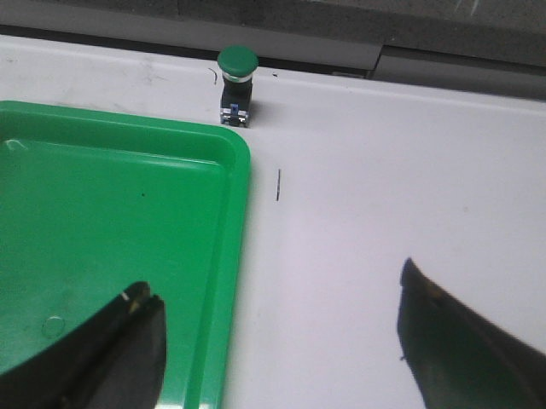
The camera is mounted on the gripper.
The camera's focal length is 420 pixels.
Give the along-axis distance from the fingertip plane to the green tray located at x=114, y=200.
Looks like 25.5 cm.
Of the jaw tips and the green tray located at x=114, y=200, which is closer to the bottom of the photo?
The jaw tips are nearer the bottom of the photo than the green tray located at x=114, y=200.
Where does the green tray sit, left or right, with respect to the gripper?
It's left for the green tray.
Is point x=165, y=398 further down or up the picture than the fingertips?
Point x=165, y=398 is further down in the picture.
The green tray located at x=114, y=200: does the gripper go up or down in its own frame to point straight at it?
You'd move down.
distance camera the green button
About 39.3 cm from the camera.
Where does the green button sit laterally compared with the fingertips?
About 3.6 cm left.
